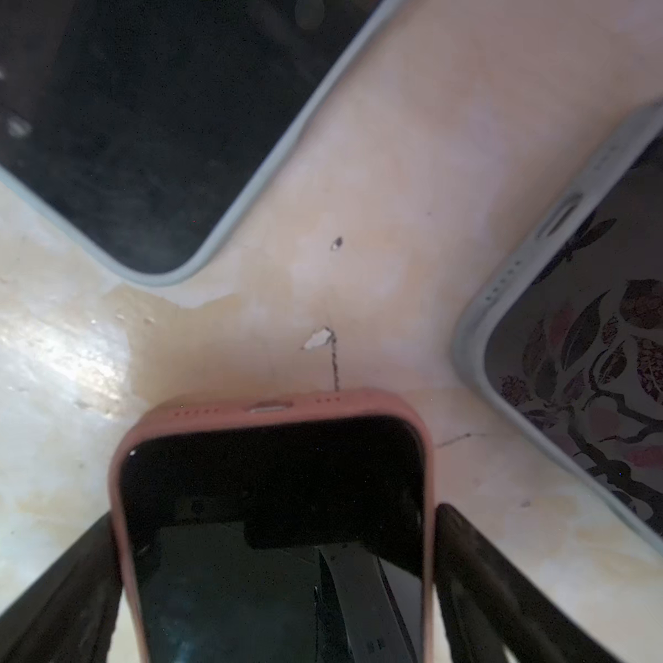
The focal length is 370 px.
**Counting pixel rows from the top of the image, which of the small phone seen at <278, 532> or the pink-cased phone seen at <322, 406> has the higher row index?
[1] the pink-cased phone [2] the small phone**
[2]

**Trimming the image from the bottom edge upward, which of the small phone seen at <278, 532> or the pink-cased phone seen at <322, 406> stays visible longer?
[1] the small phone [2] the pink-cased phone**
[2]

